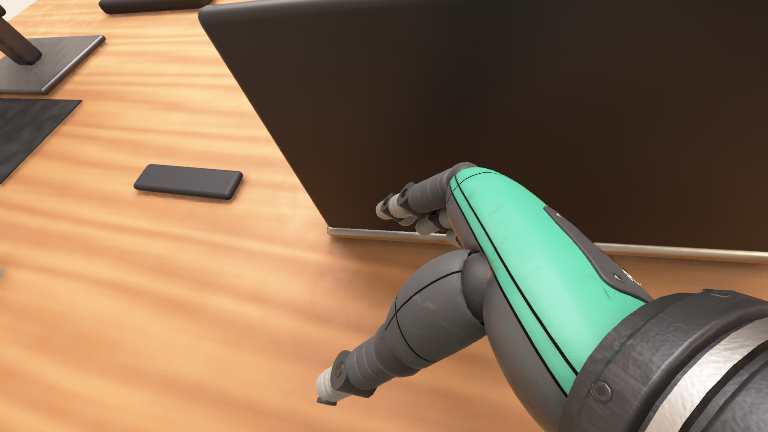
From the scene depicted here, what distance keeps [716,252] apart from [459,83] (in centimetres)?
32.3

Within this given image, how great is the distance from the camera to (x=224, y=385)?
330 millimetres

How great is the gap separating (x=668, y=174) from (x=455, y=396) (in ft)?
0.818

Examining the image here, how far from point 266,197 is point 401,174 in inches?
10.26

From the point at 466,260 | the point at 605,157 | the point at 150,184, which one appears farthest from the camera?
the point at 150,184

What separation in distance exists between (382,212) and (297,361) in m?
0.218

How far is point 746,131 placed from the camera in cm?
18.6

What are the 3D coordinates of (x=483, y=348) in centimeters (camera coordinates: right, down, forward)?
(9.8, 13.0, 30.9)

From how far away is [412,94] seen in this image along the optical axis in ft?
0.649

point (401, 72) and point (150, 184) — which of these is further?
point (150, 184)

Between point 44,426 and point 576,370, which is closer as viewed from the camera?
point 576,370

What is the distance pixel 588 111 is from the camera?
19.0cm

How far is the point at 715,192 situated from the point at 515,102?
0.586ft

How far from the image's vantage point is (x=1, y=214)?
1.726 ft

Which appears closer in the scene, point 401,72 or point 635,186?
point 401,72

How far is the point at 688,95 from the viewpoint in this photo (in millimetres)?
172

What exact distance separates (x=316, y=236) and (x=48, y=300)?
14.65 inches

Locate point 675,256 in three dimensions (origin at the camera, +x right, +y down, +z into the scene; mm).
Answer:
(292, 41, 315)

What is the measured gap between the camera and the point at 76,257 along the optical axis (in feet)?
1.483

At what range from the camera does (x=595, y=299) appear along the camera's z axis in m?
0.072

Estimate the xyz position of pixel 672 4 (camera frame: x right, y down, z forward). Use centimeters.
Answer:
(12.6, -9.3, 13.8)

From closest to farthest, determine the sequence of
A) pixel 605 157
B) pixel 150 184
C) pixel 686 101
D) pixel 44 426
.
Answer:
pixel 686 101, pixel 605 157, pixel 44 426, pixel 150 184

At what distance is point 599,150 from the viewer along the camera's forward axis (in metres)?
0.215
